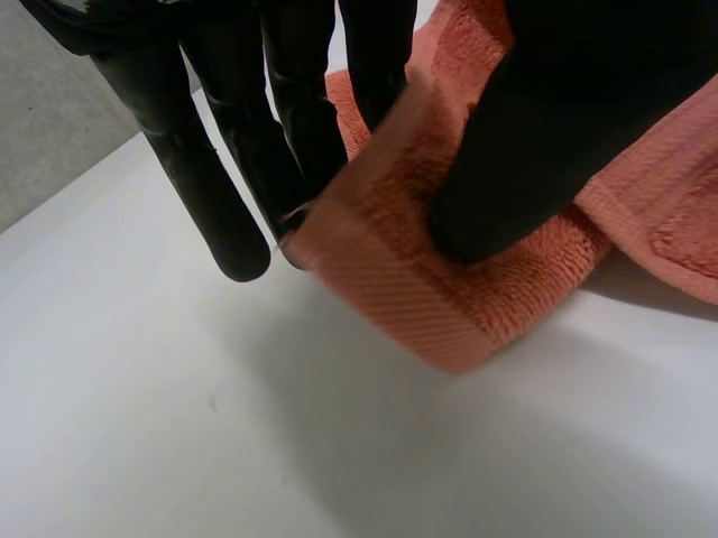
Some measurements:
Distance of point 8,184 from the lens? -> Roughly 0.52 meters.
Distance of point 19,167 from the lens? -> Roughly 0.52 meters.
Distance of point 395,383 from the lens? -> Roughly 0.18 meters.
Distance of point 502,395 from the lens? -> Roughly 0.17 meters.
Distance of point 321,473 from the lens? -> Roughly 0.16 meters.
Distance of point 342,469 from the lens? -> Roughly 0.16 meters.
